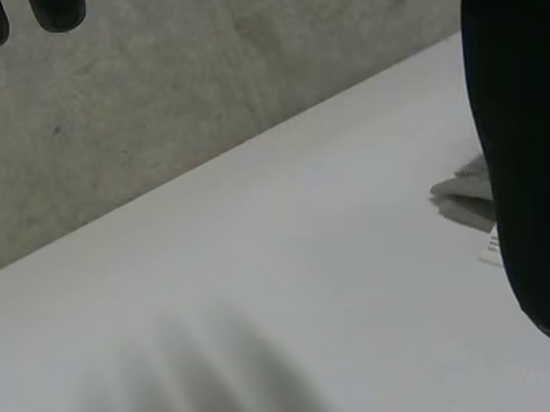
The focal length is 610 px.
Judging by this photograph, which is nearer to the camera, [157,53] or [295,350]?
[295,350]

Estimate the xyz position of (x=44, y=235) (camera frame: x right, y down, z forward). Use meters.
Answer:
(-0.240, 0.031, 0.623)

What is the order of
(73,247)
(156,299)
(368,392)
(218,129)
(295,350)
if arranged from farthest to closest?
1. (218,129)
2. (73,247)
3. (156,299)
4. (295,350)
5. (368,392)

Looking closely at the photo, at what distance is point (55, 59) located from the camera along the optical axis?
59.7 cm

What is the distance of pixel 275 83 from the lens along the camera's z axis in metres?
0.694

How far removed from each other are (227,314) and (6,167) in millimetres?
367

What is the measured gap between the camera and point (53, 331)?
0.405 metres

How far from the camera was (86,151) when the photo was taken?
625 millimetres

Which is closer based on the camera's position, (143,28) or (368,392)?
(368,392)

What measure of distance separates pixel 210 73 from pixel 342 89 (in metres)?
0.163

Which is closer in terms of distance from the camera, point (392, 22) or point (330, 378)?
point (330, 378)

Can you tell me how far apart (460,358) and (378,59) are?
54.9 cm

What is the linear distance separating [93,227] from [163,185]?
0.087 m

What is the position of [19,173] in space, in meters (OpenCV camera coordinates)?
(-0.258, -0.033, 0.603)

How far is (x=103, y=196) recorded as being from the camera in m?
0.640

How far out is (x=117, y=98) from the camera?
628mm

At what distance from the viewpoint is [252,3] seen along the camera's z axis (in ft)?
2.189

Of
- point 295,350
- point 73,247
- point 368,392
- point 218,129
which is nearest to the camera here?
point 368,392

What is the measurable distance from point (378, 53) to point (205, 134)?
0.768 feet

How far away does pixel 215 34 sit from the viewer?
2.154 feet

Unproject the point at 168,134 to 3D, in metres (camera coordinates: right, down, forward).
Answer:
(-0.115, -0.077, 0.656)

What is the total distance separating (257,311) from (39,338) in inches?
6.65

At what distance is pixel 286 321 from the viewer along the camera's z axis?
31.2 centimetres
